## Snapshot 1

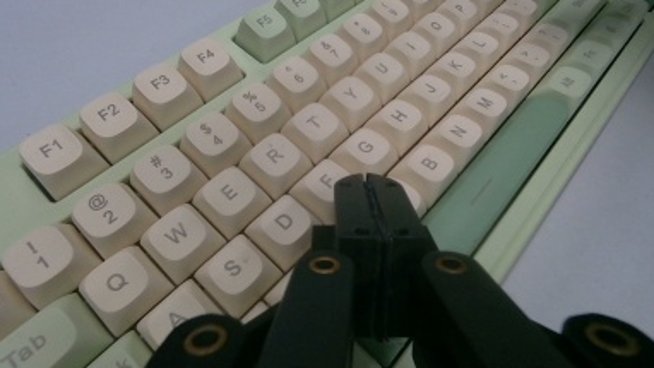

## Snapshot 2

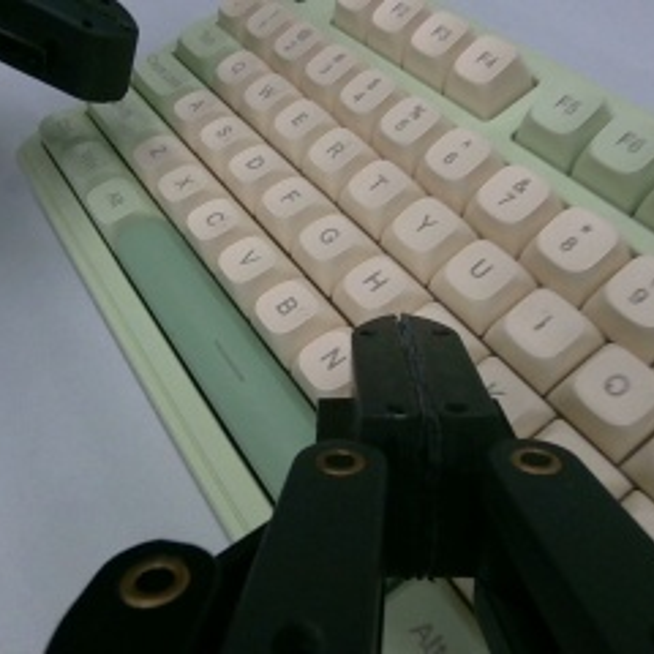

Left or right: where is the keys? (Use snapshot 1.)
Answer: Left.
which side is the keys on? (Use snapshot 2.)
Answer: Right.
